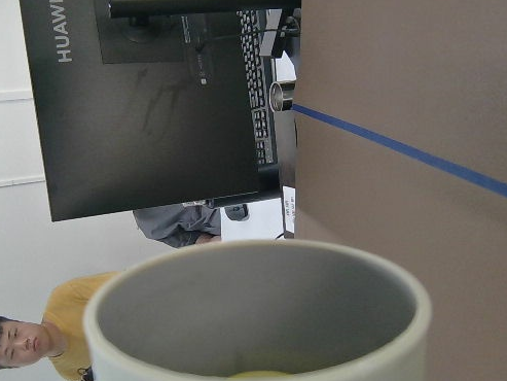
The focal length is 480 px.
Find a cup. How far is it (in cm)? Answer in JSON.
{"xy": [333, 317], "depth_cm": 14.3}
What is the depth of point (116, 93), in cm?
67.6
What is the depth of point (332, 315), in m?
0.14
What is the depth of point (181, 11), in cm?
64.2
